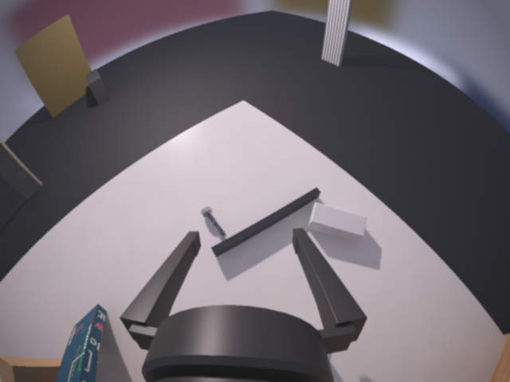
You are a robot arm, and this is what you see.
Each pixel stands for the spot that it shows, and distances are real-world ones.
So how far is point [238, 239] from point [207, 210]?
0.06 m
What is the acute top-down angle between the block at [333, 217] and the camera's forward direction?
68°
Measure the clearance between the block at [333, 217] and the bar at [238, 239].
0.01 m
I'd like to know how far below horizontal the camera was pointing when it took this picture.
57°
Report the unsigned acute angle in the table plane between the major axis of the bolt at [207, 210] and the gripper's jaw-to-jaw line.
53°
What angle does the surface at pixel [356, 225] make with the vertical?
90°
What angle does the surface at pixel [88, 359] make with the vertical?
0°
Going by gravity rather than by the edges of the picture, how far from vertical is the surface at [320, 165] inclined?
90°
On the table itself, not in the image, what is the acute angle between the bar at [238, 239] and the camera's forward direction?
61°
